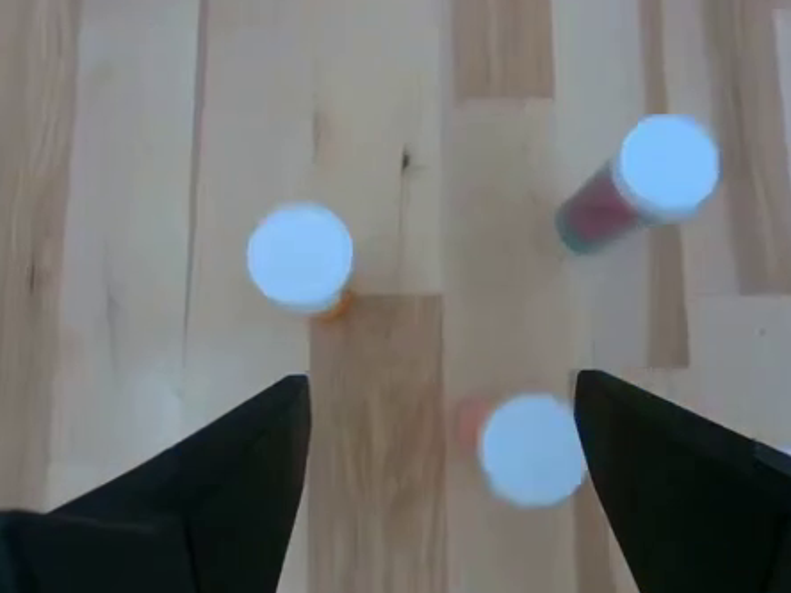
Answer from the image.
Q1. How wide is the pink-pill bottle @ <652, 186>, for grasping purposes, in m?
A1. 0.023 m

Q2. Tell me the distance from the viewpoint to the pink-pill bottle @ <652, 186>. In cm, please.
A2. 14.5 cm

